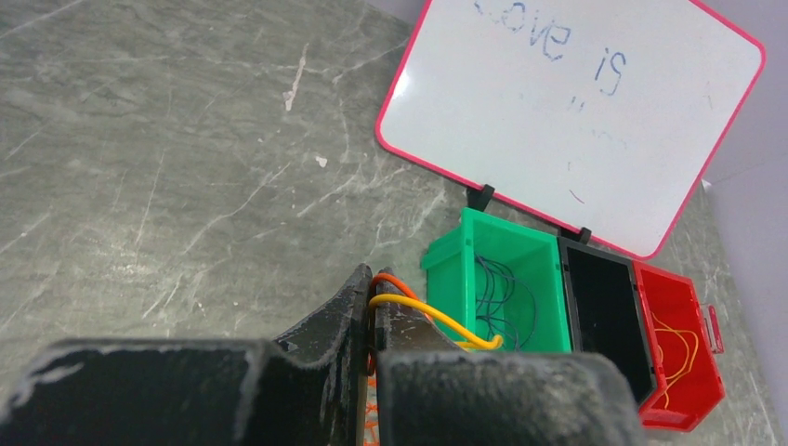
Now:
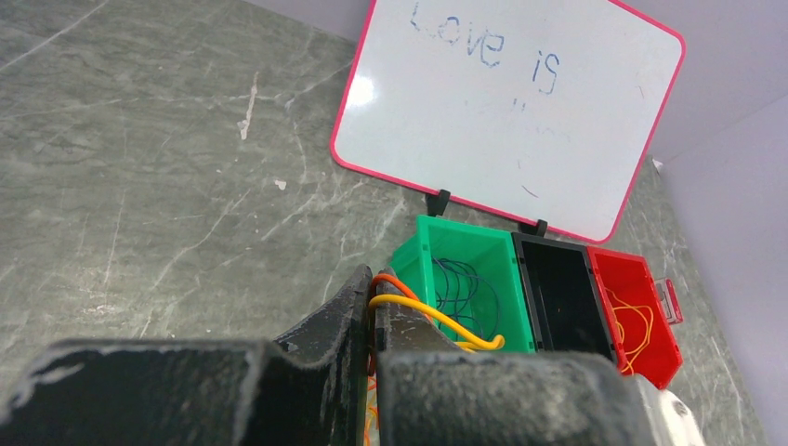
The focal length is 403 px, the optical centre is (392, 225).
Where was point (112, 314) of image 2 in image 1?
[141, 275]
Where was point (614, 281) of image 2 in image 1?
[658, 300]
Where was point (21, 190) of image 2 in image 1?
[63, 138]
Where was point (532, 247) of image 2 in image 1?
[576, 255]
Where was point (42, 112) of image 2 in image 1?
[90, 61]
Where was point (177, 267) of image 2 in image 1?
[210, 234]
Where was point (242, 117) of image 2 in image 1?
[289, 88]
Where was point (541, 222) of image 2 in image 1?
[584, 230]
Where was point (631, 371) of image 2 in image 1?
[666, 397]
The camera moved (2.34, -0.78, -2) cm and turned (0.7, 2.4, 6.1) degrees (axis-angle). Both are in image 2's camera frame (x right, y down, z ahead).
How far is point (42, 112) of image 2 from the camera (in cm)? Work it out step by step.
In image 1: (90, 61)
Lens distortion: small
Corrected for the turn = (90, 61) rotated by (-0.7, -2.4, -6.1) degrees = (48, 96)
Parallax in y = 96 - 112 = -16 px
Pixels from centre = 96 - 225 = -129 px
Depth = (focal length · move down - pixels from centre · move ahead) / parallax = (403 · (-0.78) - (-129) · (-2)) / (-16) = (-314.34 - 258) / (-16) = -572.34 / (-16) = 35.8 cm
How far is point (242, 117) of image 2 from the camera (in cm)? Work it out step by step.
In image 1: (289, 88)
Lens distortion: small
Corrected for the turn = (289, 88) rotated by (-0.7, -2.4, -6.1) degrees = (257, 104)
Parallax in x = 257 - 242 = 15 px
Pixels from centre = 257 - 392 = -135 px
Depth = (focal length · move right - pixels from centre · move ahead) / parallax = (403 · 2.34 - (-135) · (-2)) / 15 = (943.02 - 270) / 15 = 673.02 / 15 = 44.9 cm
